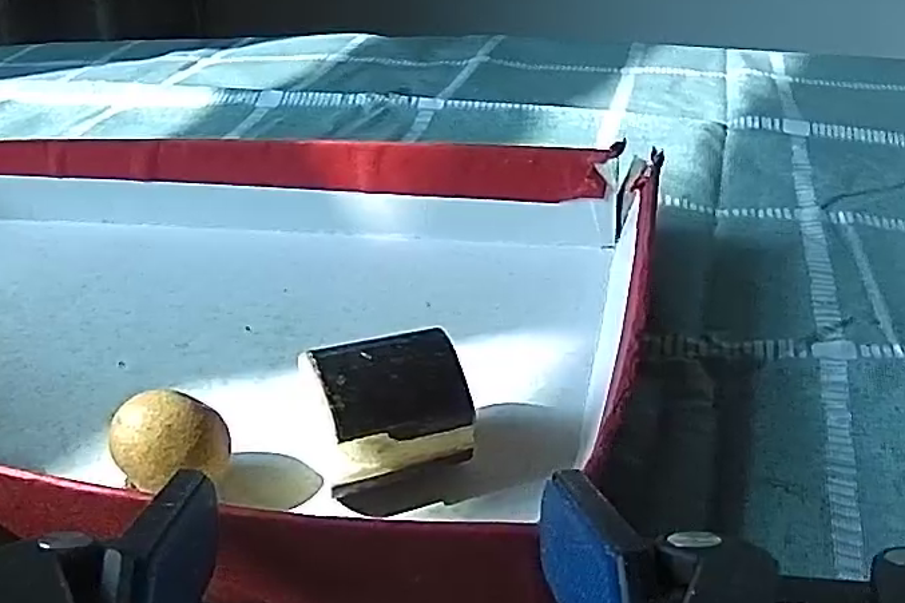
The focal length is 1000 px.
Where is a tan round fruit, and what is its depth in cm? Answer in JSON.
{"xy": [163, 433], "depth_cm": 22.2}
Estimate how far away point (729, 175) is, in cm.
40.2
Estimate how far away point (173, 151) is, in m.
0.378
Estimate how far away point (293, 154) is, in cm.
36.6
